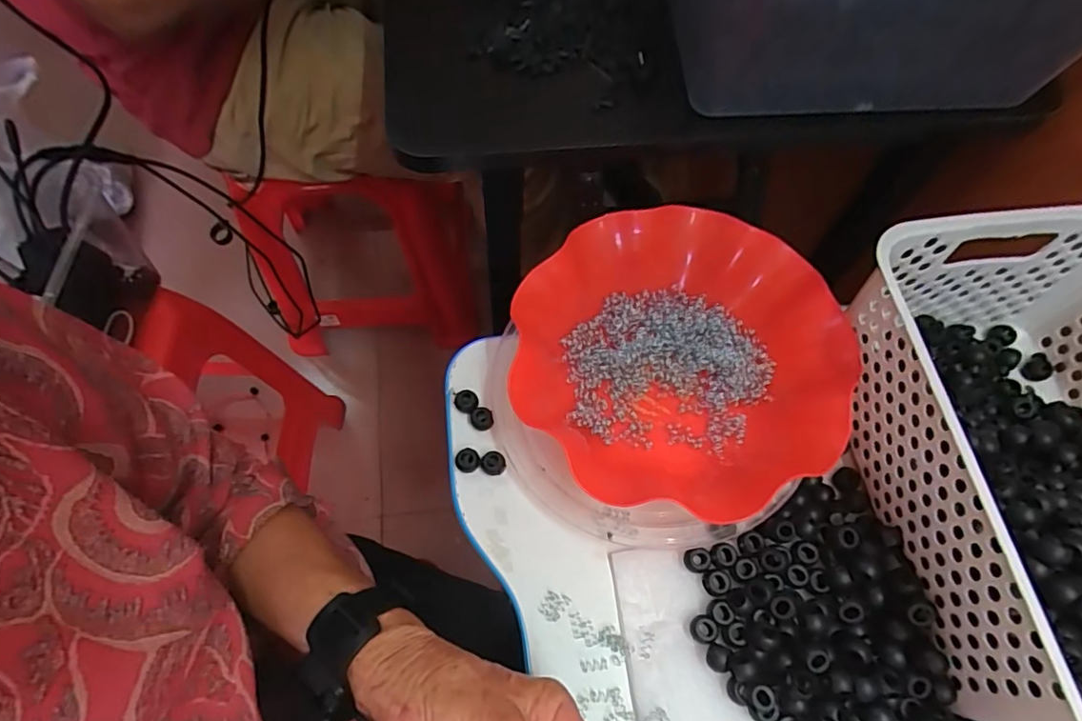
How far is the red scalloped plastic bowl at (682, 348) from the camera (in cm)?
39.0
